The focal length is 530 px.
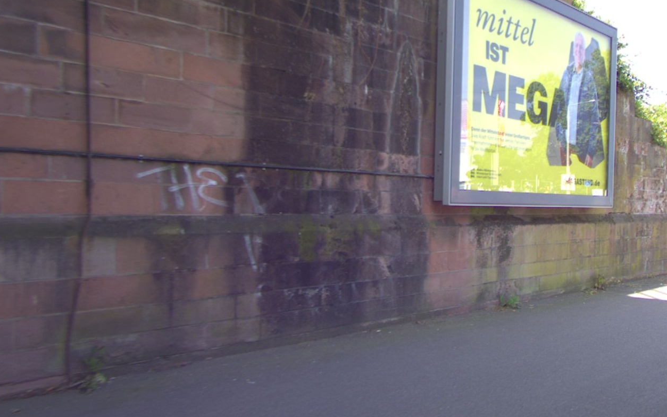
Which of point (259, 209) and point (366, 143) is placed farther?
point (366, 143)

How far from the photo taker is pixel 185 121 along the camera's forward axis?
14.8ft

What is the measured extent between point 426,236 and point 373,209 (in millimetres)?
788

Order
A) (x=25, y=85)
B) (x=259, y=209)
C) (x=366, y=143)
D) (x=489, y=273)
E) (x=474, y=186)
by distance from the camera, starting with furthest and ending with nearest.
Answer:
(x=489, y=273), (x=474, y=186), (x=366, y=143), (x=259, y=209), (x=25, y=85)

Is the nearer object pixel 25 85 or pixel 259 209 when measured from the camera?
pixel 25 85

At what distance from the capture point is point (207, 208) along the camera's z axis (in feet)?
15.2

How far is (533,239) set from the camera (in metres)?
7.25

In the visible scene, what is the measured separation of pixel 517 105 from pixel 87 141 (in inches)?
196

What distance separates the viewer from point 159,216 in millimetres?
4415

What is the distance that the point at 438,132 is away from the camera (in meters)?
6.08

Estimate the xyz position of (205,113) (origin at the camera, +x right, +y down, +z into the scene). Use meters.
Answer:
(-1.07, -0.78, 4.61)

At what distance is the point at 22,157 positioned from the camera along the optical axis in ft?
12.8

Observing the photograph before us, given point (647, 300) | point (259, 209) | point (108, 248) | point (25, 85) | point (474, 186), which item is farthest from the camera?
point (647, 300)

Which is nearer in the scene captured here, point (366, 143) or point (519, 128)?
point (366, 143)

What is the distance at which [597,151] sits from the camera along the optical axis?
25.8ft

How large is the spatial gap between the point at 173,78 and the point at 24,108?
1.05 metres

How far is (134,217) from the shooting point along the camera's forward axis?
4281mm

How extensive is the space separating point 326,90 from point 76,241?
8.50 ft

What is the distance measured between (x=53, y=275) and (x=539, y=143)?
5.79 metres

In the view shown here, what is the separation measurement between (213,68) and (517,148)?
401cm

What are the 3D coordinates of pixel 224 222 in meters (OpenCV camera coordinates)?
(-0.92, 0.11, 4.66)

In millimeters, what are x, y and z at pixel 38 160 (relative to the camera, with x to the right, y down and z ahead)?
(-2057, -323, 3947)

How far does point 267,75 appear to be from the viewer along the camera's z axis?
4.93 meters
